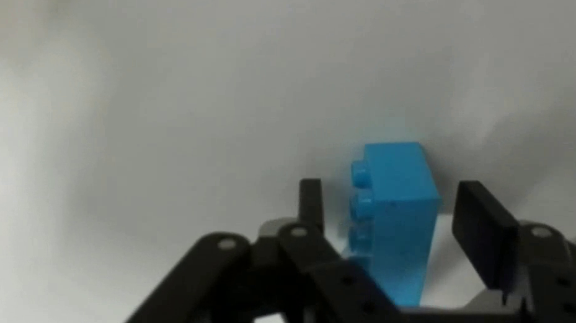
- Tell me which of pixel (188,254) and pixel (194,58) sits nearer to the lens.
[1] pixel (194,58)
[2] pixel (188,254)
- 2
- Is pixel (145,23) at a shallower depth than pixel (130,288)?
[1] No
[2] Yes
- 2
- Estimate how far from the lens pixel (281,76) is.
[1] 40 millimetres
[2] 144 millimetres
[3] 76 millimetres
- 2
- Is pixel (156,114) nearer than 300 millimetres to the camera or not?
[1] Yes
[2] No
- 1
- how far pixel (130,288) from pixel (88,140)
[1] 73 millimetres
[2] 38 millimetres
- 1
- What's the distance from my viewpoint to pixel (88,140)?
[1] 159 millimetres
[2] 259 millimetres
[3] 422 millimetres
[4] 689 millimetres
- 1
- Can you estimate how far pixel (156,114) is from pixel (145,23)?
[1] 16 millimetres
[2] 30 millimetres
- 2
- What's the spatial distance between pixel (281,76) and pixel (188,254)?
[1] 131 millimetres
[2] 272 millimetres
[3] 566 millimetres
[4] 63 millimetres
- 4
